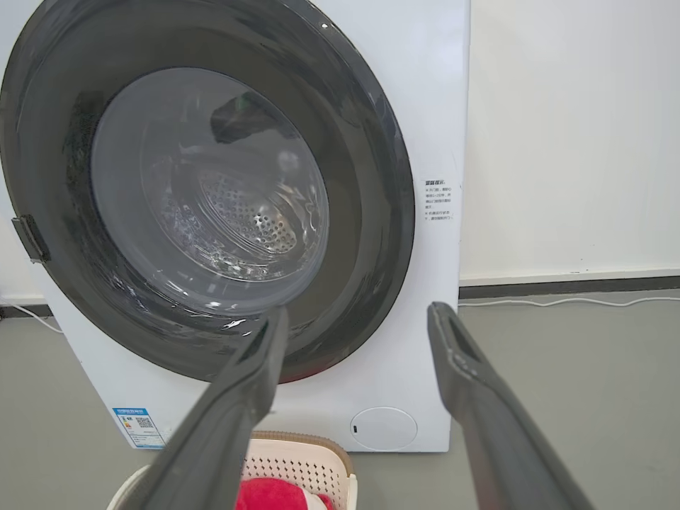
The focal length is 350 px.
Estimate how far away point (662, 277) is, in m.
1.136
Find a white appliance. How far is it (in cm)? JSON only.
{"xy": [228, 174], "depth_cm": 44.7}
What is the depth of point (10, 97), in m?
0.377
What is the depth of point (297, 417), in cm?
63.5
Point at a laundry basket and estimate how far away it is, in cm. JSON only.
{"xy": [300, 459], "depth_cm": 51.9}
